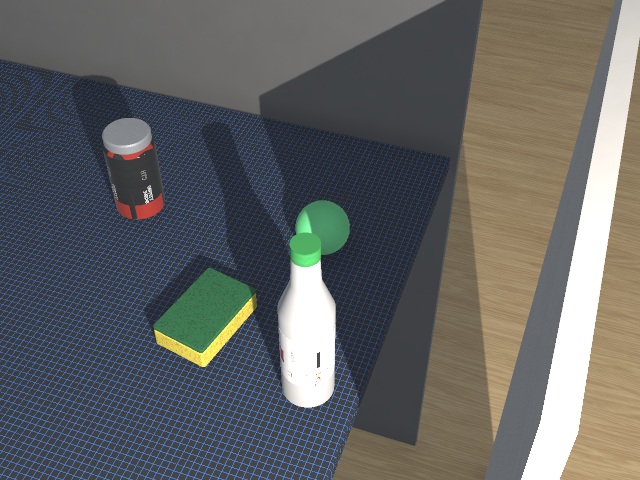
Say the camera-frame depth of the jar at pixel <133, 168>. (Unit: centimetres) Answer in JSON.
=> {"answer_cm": 108.4}
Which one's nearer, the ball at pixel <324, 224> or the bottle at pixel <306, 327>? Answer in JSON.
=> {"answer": "bottle"}
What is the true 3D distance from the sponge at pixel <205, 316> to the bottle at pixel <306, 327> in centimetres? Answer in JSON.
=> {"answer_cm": 19.2}
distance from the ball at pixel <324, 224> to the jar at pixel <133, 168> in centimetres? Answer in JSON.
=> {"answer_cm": 25.9}
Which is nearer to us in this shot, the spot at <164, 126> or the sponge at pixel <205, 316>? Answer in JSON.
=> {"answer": "sponge at pixel <205, 316>"}
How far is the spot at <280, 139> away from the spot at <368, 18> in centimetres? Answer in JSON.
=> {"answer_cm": 23.7}
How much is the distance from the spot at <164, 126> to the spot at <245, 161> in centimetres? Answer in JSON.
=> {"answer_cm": 15.7}
